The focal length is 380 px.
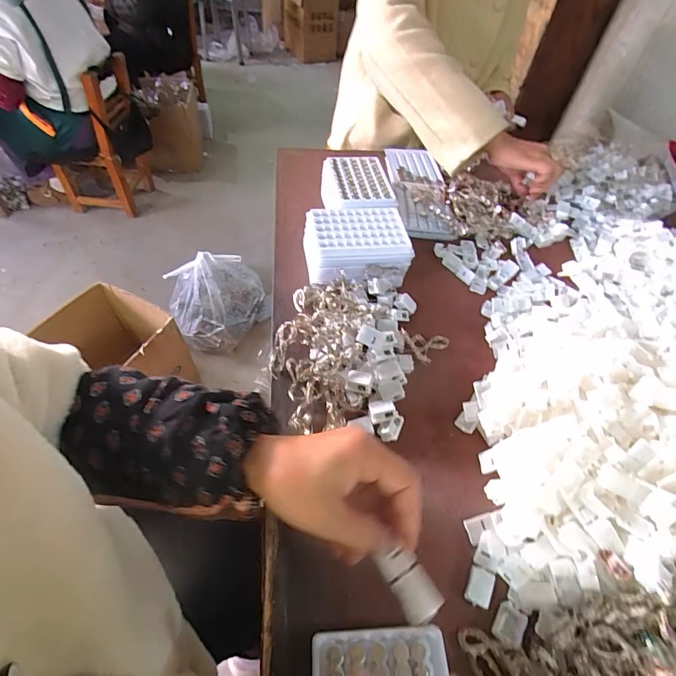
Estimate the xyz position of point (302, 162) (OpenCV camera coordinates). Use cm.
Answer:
(-6.4, -31.7, 68.1)

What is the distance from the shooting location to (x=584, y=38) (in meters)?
1.094

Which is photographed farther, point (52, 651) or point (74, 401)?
point (74, 401)

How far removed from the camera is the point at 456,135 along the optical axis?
0.604m

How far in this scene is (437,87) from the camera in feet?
1.877

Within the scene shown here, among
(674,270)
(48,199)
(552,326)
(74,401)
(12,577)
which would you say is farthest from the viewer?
(48,199)

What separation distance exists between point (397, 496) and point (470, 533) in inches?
5.45

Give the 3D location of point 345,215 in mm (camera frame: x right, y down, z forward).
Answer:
(10, -165, 510)

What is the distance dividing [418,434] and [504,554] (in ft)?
0.421

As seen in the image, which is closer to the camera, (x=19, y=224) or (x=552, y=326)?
(x=552, y=326)

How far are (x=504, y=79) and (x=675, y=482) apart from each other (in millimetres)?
1023

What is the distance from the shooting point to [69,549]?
20.3 centimetres

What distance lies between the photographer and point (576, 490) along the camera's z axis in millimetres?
320

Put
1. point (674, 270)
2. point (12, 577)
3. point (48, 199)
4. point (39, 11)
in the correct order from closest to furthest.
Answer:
point (12, 577)
point (674, 270)
point (39, 11)
point (48, 199)

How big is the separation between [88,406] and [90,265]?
143.3 centimetres

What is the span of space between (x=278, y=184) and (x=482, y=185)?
357 mm

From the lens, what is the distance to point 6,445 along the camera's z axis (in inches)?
7.29

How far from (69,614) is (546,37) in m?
1.495

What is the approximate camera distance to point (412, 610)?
0.238m

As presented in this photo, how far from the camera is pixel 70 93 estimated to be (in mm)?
1291

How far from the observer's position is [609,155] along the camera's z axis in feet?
2.276

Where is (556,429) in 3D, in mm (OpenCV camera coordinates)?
(197, 83, 339)

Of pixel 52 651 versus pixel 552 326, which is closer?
pixel 52 651
